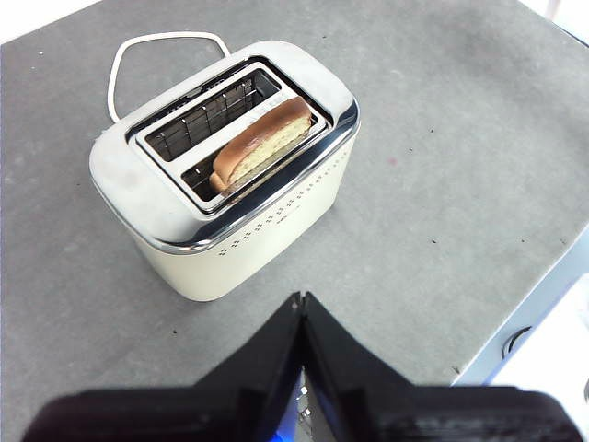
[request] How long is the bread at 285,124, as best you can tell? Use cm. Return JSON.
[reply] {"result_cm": 10.2}
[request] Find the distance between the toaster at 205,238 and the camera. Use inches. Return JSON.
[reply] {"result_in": 13.5}
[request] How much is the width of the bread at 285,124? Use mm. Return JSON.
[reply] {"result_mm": 30}
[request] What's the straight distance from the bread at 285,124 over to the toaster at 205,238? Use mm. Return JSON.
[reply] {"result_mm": 119}
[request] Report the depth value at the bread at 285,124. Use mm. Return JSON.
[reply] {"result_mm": 361}
